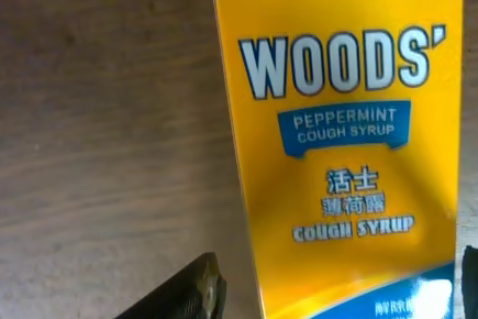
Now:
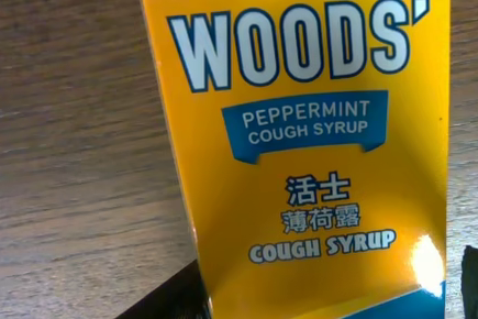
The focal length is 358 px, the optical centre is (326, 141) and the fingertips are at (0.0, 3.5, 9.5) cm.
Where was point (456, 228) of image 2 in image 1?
out of view
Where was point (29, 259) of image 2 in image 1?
[109, 234]
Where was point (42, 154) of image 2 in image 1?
[132, 142]
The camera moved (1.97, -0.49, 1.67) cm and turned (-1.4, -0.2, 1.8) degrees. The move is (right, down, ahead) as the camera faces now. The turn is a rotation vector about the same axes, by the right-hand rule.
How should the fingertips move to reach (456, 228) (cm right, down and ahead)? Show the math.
In image 1: out of view, so can't triangulate
Depth ≈ 12.6 cm
Right of the camera = (x - centre x) · depth / focal length = (456 - 326) · 12.6 / 358 = 4.6 cm
Down from the camera = (y - centre y) · depth / focal length = (228 - 141) · 12.6 / 358 = 3.1 cm
From the fingertips = (right, down, depth) - fingertips = (4.6, 3.1, 12.6) - (0.0, 3.5, 9.5) = (4.6, -0.4, 3.1) cm
Between the fingers? no
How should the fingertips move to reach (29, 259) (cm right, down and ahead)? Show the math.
In image 1: (109, 234)
Lens distortion: small
Without the rotation = (109, 234) rotated by (1.4, 0.2, -1.8) degrees = (115, 231)
Shift in x = 115 - 29 = 86 px
Pixels from centre = 115 - 326 = -211 px
Depth = (focal length · move right - pixels from centre · move ahead) / shift = (358 · 1.97 - (-211) · 1.67) / 86 = (705.26 - (-352.37)) / 86 = 1057.63 / 86 = 12.3 cm
Right of the camera ≈ -10.4 cm
Down from the camera ≈ 4.1 cm
From the fingertips = (right, down, depth) - fingertips = (-10.4, 4.1, 12.3) - (0.0, 3.5, 9.5) = (-10.4, 0.6, 2.8) cm
Between the fingers? no
